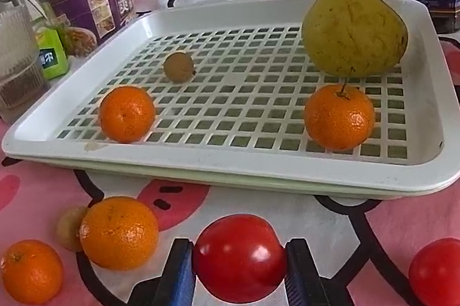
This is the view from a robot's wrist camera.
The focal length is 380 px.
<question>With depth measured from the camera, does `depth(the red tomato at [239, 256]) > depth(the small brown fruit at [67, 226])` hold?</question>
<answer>no</answer>
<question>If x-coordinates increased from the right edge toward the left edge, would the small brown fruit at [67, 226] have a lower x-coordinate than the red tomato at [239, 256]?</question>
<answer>no</answer>
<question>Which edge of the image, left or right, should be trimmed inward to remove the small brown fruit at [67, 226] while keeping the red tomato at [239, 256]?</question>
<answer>left</answer>
